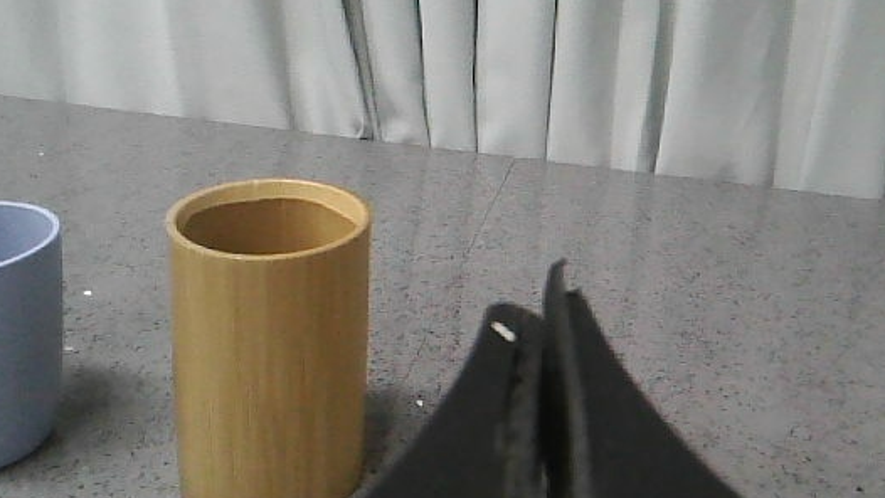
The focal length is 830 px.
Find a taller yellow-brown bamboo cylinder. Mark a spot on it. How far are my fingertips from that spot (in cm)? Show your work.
Where the fingertips would meet: at (544, 364), depth ≈ 11.7 cm
Taller yellow-brown bamboo cylinder: at (295, 283), depth ≈ 31.9 cm
Ahead = object depth − fingertip depth = 31.9 − 11.7 = 20.2 cm
Right of the fingertips ≈ -9.0 cm
Down from the fingertips ≈ 2.4 cm
Total distance = √(ahead² + right² + down²) = √(20.2² + (-9.0)² + 2.4²) = 22.2 cm
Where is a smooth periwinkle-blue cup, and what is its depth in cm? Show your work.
Pixel: (26, 231)
Edge pixels: (26, 204), (26, 455)
Size in the image = 455 − 204 = 251 px
Physical size ≈ 11.4 cm
Distance = focal length × physical size ÷ size in the image = 830 × 11.4 ÷ 251 = 37.7 cm
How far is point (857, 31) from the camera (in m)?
0.74
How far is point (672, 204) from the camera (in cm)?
73.7
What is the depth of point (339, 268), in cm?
33.0
